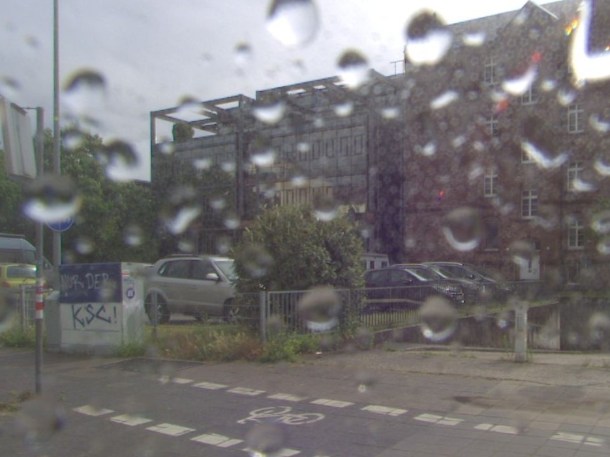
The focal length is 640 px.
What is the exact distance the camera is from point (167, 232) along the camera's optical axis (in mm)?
65272

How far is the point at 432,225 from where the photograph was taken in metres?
48.4

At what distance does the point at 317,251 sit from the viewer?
12471 millimetres

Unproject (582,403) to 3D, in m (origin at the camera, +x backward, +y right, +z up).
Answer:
(-7.04, 3.22, -1.94)

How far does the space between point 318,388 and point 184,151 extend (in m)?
58.5

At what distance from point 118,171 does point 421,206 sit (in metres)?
31.5

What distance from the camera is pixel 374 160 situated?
52.1m

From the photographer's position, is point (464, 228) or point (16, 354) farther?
point (464, 228)

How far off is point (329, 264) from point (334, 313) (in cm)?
97

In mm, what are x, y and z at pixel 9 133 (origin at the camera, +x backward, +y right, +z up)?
(-7815, -3346, 1019)

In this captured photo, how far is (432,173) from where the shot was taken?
48646 mm

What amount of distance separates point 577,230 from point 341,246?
34.3 metres

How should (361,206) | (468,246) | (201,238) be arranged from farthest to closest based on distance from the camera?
1. (201,238)
2. (361,206)
3. (468,246)

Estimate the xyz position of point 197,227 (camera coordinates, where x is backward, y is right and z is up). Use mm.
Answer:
(-63193, -10213, -47)

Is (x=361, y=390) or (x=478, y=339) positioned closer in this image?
(x=361, y=390)

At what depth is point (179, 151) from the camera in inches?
2570

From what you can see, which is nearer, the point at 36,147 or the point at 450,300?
the point at 36,147

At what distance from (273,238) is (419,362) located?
3849mm

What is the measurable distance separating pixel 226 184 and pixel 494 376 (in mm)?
53455

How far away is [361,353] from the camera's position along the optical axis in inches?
459

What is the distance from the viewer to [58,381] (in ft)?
30.1

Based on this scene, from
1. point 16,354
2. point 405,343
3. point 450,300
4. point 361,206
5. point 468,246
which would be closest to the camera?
point 16,354

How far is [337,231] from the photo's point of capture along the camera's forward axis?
1309cm
